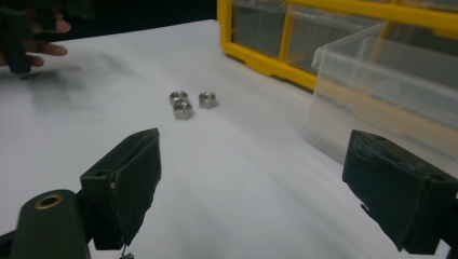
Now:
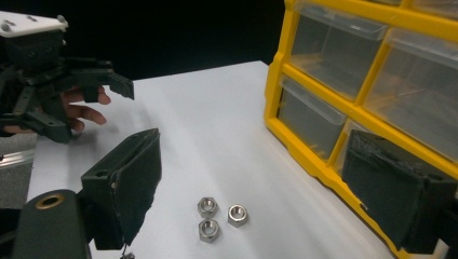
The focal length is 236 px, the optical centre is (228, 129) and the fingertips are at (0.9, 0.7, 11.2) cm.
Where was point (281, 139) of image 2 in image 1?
[239, 57]
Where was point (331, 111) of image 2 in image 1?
[274, 4]
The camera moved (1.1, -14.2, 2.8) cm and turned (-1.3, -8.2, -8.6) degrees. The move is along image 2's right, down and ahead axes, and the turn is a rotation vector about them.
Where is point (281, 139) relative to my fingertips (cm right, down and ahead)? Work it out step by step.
In image 1: (239, 57)
Lens distortion: small
Corrected for the turn = (239, 57) rotated by (1.3, 8.2, 8.6) degrees = (285, 55)
Shift in y = 55 - 139 = -84 px
Pixels from centre = 55 - 129 = -74 px
Depth = (focal length * move down - pixels from centre * move ahead) / shift = (236 * (-14.2) - (-74) * 2.8) / (-84) = (-3351.2 - (-207.2)) / (-84) = -3144 / (-84) = 37.4 cm
Right of the camera = (x - centre x) * depth / focal length = (281 - 228) * 37.4 / 236 = 8.4 cm
Down from the camera = (y - centre y) * depth / focal length = (139 - 129) * 37.4 / 236 = 1.6 cm
Offset = (right, down, depth) - fingertips = (8.4, 1.6, 37.4) - (0.9, 0.7, 11.2) = (7.5, 0.9, 26.2) cm
Would the fingertips close on that exact spot? no
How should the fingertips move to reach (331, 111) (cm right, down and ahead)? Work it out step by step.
In image 1: (274, 4)
Lens distortion: small
Corrected for the turn = (274, 4) rotated by (1.3, 8.2, 8.6) degrees = (331, 3)
Shift in y = 3 - 111 = -108 px
Pixels from centre = 3 - 129 = -126 px
Depth = (focal length * move down - pixels from centre * move ahead) / shift = (236 * (-14.2) - (-126) * 2.8) / (-108) = (-3351.2 - (-352.8)) / (-108) = -2998.4 / (-108) = 27.8 cm
Right of the camera = (x - centre x) * depth / focal length = (331 - 228) * 27.8 / 236 = 12.1 cm
Down from the camera = (y - centre y) * depth / focal length = (111 - 129) * 27.8 / 236 = -2.1 cm
Offset = (right, down, depth) - fingertips = (12.1, -2.1, 27.8) - (0.9, 0.7, 11.2) = (11.2, -2.8, 16.6) cm
Would the fingertips close on that exact spot? no
